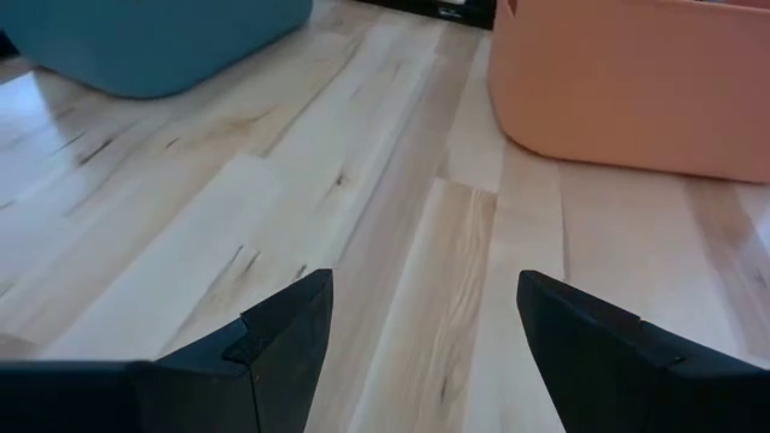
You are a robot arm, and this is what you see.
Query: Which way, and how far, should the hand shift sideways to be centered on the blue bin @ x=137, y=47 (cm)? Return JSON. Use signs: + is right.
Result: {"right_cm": -17.9}
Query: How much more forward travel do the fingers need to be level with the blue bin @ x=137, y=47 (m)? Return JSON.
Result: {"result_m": 0.186}
